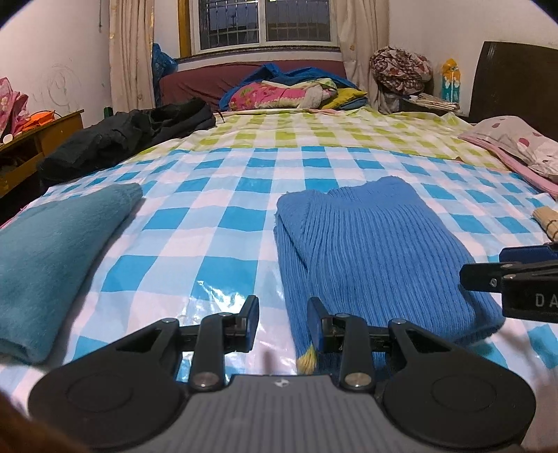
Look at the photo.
[request] Find the distance between the point at (270, 282) and the camera.
[reply] 23.4 cm
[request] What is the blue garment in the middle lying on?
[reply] A blue and white checked bedspread
[request] Given 32 cm, is the black jacket near (129, 136) nearer the camera than that? Answer yes or no.
[reply] no
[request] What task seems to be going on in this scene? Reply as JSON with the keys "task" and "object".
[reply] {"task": "folding or handling clothing", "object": "blue garment"}
[request] The point at (170, 97) and the checked bedspread near (216, 223): which is further from the camera?
[reply] the point at (170, 97)
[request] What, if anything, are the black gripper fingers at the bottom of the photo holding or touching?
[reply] They seem to be at the near edge of the blue garment, but a firm grip on it isn't clear.
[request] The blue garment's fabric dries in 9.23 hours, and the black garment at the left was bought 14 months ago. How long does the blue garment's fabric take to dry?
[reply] 9.23 hours
